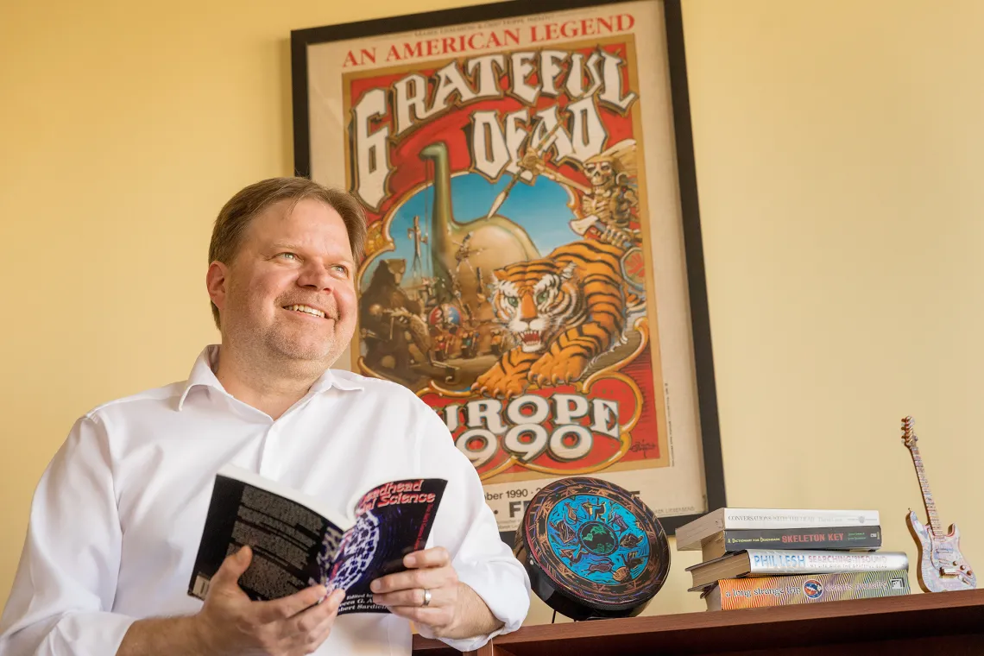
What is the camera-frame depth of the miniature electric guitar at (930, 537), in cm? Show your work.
Edge pixels: (903, 417), (966, 589)
Actual size across the view ≈ 31.3 cm
Size in pixels = √((966 - 903)² + (589 - 417)²) = 183 px
Focal length ≈ 980 px
Depth = focal length · actual size / size in pixels = 980 · 31.3 / 183 = 167.6 cm
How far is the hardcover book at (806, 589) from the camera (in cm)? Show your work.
Edge pixels: (702, 596), (907, 579)
Actual size across the view ≈ 33.6 cm
Size in pixels = √((907 - 702)² + (596 - 579)²) = 206 px
Depth = focal length · actual size / size in pixels = 980 · 33.6 / 206 = 159.8 cm
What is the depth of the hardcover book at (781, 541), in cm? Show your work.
Edge pixels: (701, 546), (881, 534)
Actual size across the view ≈ 30.0 cm
Size in pixels = √((881 - 701)² + (546 - 534)²) = 180 px
Depth = focal length · actual size / size in pixels = 980 · 30.0 / 180 = 163.3 cm
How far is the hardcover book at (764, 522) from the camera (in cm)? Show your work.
Edge pixels: (675, 536), (878, 511)
Actual size across the view ≈ 34.4 cm
Size in pixels = √((878 - 675)² + (536 - 511)²) = 205 px
Depth = focal length · actual size / size in pixels = 980 · 34.4 / 205 = 164.4 cm
